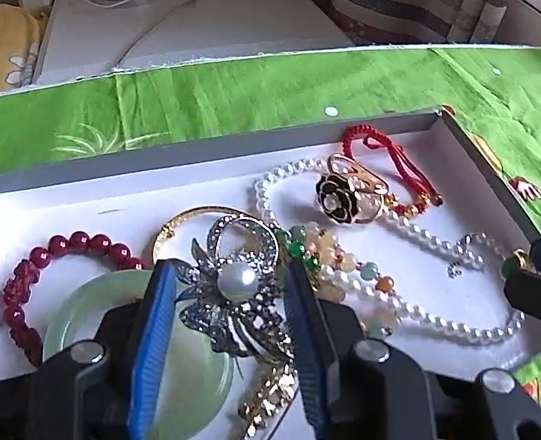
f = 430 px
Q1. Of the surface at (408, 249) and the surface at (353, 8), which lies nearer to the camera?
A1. the surface at (408, 249)

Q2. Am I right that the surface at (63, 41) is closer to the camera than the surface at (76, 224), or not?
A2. no

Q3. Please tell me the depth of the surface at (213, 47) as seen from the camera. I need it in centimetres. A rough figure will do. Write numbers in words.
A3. sixty-one centimetres

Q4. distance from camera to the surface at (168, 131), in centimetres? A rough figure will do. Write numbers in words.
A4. twenty-eight centimetres

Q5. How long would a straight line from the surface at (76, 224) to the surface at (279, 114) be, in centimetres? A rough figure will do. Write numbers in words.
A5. sixteen centimetres

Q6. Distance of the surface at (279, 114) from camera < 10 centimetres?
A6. no

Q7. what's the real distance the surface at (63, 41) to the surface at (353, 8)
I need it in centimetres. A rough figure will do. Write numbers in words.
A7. fifty-two centimetres

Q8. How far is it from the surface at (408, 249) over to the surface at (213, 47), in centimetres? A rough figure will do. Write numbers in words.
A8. fifty centimetres

